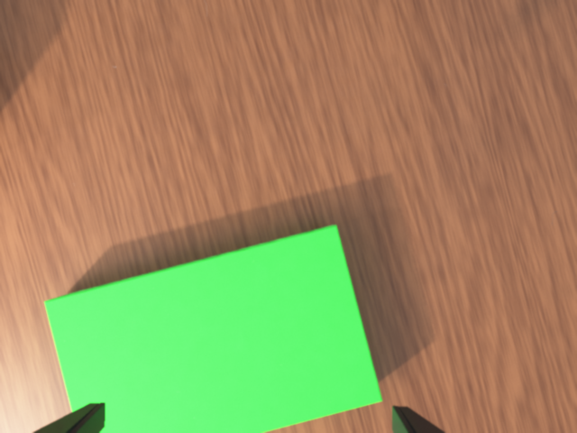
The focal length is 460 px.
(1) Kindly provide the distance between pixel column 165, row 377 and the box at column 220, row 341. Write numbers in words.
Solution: three centimetres
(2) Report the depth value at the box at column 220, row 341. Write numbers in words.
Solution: twenty-four centimetres
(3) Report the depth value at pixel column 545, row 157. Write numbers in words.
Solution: twenty-six centimetres
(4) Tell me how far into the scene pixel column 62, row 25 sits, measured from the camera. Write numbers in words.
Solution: twenty-six centimetres
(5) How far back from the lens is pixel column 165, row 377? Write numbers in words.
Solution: twenty-four centimetres
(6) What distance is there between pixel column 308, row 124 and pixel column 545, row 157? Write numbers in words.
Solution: fourteen centimetres
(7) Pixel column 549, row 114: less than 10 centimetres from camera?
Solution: no
